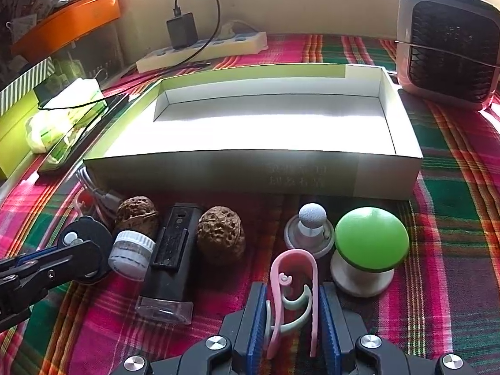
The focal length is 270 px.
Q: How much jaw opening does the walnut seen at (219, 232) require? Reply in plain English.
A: My estimate is 2.4 centimetres.
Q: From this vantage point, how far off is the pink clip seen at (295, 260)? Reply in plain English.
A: Looks like 12.4 centimetres.
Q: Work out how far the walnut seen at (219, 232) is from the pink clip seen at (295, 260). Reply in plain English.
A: The distance is about 4.0 centimetres.
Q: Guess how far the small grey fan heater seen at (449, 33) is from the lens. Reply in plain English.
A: I'd estimate 18.1 centimetres.
